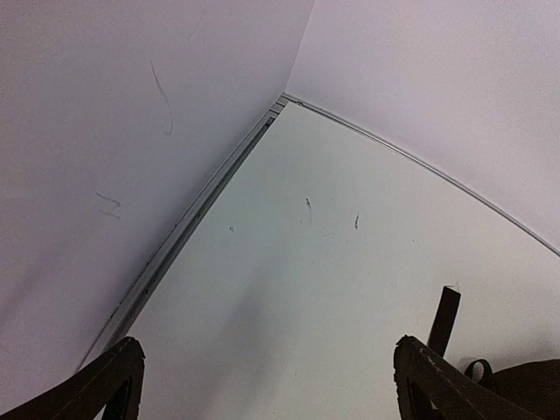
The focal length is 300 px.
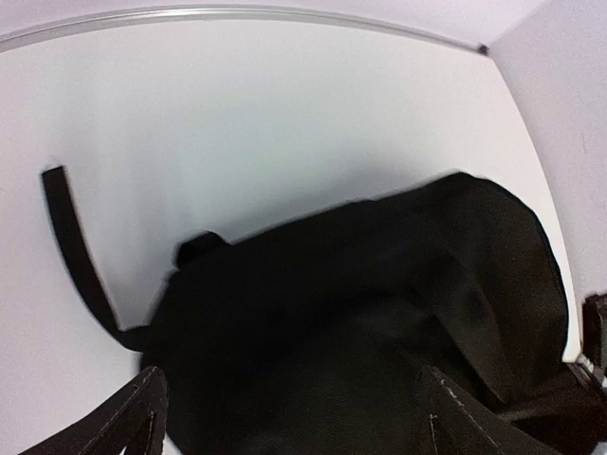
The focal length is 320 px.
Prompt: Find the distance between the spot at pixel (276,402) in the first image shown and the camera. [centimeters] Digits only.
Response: 20.4

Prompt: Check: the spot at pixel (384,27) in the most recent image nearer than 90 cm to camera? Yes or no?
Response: Yes.

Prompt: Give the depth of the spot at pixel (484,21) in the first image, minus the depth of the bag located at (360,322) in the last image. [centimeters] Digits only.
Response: 13.8

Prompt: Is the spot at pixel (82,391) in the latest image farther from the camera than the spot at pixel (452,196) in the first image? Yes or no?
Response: No.

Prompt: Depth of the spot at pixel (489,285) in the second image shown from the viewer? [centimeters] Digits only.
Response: 23.6

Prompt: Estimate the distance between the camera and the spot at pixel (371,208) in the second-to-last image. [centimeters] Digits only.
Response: 36.8

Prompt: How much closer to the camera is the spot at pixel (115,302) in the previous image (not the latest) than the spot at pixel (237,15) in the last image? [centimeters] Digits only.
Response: 12.7

